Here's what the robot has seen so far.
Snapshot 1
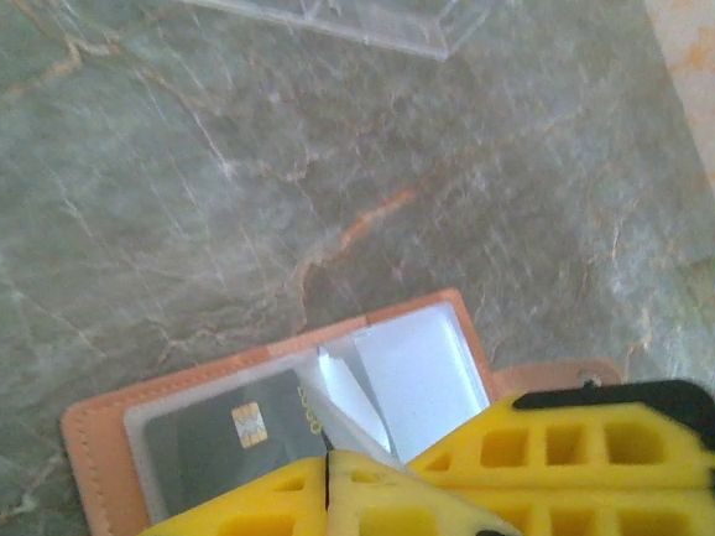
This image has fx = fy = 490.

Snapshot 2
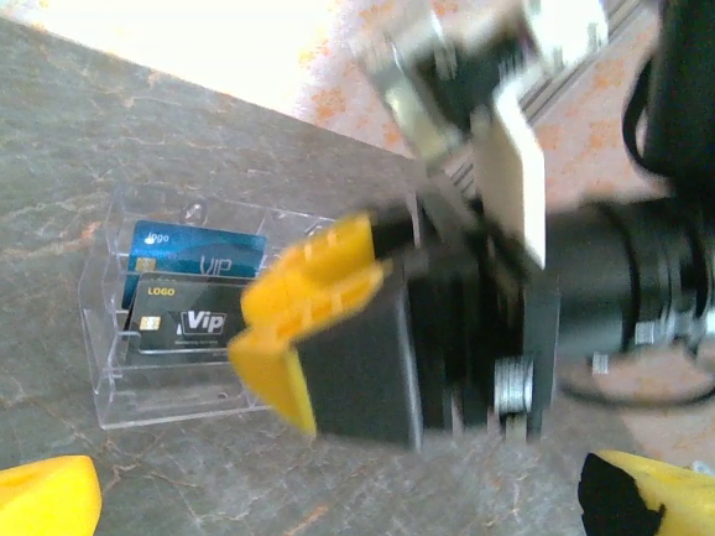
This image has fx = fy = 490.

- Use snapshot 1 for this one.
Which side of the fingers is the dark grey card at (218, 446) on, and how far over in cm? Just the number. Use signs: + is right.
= -3.3
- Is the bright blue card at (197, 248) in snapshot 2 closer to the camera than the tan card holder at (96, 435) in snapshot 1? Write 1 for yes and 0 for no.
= 0
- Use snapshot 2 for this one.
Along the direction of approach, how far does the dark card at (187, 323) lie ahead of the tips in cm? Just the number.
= 18.8
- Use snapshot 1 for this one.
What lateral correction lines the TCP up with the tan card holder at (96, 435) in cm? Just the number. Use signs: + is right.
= -5.9
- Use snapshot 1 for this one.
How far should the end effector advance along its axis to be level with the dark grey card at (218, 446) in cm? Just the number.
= 3.5
